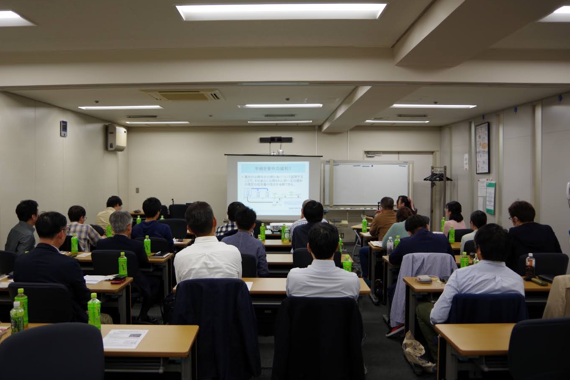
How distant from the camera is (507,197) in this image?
719 centimetres

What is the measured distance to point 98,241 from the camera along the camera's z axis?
4.08 m

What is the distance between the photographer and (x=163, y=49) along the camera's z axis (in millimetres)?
4071

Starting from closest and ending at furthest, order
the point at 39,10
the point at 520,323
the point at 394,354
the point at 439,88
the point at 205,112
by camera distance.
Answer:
the point at 520,323 → the point at 39,10 → the point at 394,354 → the point at 439,88 → the point at 205,112

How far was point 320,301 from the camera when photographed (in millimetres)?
2094

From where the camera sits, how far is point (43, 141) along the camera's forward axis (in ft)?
21.4

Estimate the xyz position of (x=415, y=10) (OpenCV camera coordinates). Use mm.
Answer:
(1043, -1436, 3148)

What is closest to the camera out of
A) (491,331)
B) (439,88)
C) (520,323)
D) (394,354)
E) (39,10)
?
(520,323)

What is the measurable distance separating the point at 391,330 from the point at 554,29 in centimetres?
315

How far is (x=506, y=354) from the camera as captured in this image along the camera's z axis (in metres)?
2.01

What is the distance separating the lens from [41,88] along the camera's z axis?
4.24m

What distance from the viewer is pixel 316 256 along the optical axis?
2.42 metres

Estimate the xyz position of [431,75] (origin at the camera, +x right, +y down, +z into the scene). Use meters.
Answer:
(1.54, -1.21, 4.14)

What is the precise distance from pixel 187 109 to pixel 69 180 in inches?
102

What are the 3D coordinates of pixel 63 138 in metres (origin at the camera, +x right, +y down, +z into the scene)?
(-4.12, -0.95, 7.14)

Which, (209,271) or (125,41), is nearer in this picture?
(209,271)

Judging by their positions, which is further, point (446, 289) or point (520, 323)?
point (446, 289)

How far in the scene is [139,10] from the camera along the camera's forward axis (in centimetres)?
306

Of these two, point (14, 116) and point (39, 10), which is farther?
point (14, 116)

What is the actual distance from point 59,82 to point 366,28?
10.5 ft

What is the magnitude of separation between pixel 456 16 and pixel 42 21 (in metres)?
3.30

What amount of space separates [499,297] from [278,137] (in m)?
8.02

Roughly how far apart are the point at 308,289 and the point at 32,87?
3.84 meters
